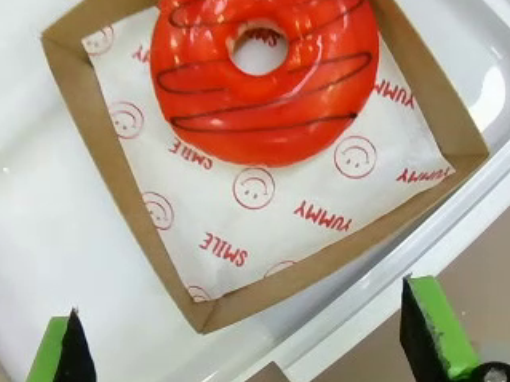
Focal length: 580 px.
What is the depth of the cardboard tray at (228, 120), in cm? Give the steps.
Physical size ≈ 13.5 cm
Opposite edges: (111, 191), (404, 15)
Size in the image = √((404 − 111)² + (191 − 15)²) = 342 px
Depth = focal length × physical size / size in the image = 580 × 13.5 / 342 = 22.9 cm
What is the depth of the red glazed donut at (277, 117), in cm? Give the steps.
Physical size ≈ 8.8 cm
Opposite edges: (151, 52), (378, 52)
Size in the image = 378 − 151 = 227 px
Depth = focal length × physical size / size in the image = 580 × 8.8 / 227 = 22.5 cm
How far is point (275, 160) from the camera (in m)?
0.22
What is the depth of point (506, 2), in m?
0.22
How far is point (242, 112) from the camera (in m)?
0.21
